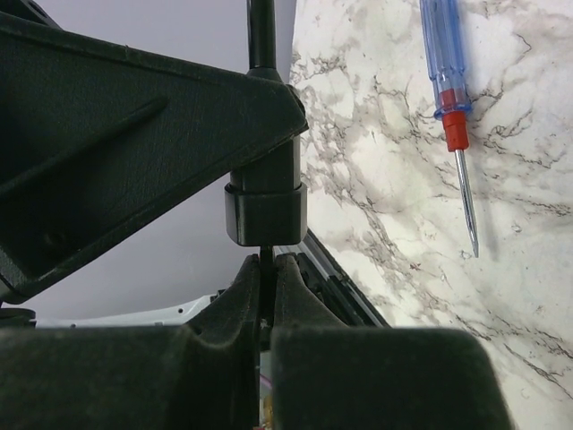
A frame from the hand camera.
Using depth, how far is the point at (x=345, y=42) from the point at (x=494, y=88)? Roughly is fine.
22 cm.
i need the depth for the point at (x=551, y=193)
Roughly is fine.
19 cm.
Between the point at (x=21, y=25) and the point at (x=469, y=154), how far is it? Roughly is fine.
25 cm.
checking depth order, the point at (x=345, y=42) or the point at (x=21, y=25) nearer the camera?
The point at (x=21, y=25).
What depth would a depth sensor at the camera report for the point at (x=120, y=116)? Roughly is fine.
9 cm.
